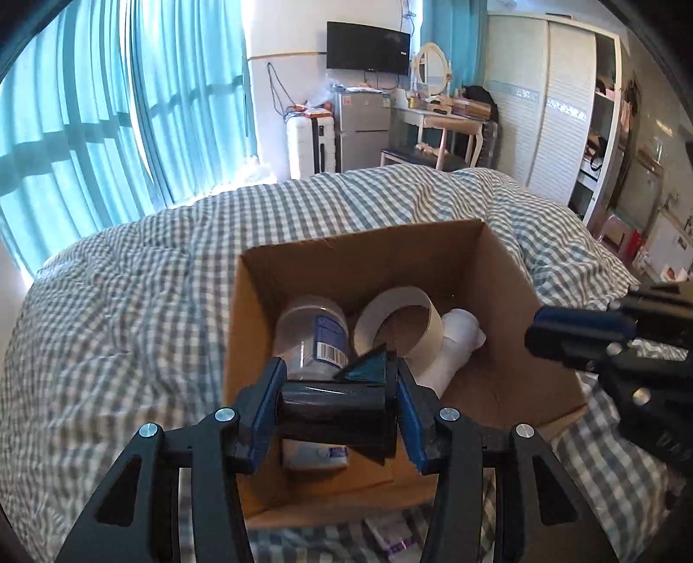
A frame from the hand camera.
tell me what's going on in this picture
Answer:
a black gripper holds a dark, shiny cylinder over an open cardboard box of odds and ends on a checkered bed, with a bedroom in the background.
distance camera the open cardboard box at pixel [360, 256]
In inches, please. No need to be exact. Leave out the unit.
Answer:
9
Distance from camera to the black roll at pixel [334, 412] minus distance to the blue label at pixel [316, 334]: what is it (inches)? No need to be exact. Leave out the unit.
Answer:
-4
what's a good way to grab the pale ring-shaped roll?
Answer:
pinch it by the rim
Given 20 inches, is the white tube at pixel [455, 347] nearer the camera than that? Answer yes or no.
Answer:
Yes
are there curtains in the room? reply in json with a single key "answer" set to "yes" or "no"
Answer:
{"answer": "yes"}
